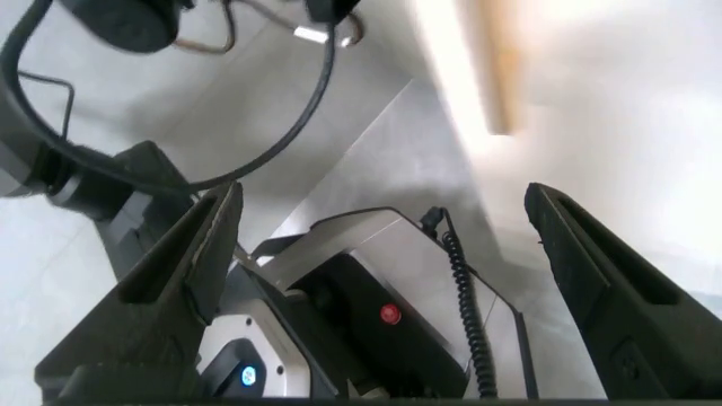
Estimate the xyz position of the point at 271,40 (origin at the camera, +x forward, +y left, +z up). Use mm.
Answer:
(667, 160, 294)

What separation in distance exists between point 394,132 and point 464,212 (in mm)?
276

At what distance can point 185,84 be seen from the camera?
627mm

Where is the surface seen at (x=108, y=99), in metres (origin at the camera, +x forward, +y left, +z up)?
(0.582, 0.399, 0.162)

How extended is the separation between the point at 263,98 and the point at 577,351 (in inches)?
28.74

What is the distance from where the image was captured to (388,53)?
83.3cm

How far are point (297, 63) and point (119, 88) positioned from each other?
31.3cm

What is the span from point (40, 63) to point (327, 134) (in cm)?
53.5

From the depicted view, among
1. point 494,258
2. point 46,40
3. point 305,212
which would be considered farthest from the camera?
point 305,212

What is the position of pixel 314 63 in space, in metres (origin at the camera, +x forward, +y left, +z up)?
(0.752, 0.092, 0.282)

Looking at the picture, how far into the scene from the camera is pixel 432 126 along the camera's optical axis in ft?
2.857

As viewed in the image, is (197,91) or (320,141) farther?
(320,141)

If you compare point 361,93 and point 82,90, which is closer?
point 82,90

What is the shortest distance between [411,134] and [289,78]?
1.052ft

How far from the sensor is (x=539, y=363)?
24.95 inches

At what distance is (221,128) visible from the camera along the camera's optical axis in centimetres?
71.9

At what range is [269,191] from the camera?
898mm

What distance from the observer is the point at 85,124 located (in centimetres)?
58.4

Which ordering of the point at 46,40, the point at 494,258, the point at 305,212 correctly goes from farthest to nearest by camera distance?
the point at 305,212 > the point at 494,258 > the point at 46,40

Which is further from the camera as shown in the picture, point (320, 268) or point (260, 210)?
point (260, 210)

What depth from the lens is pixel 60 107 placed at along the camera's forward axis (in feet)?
1.824

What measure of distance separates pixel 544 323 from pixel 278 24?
71.3 centimetres

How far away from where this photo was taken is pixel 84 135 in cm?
59.5
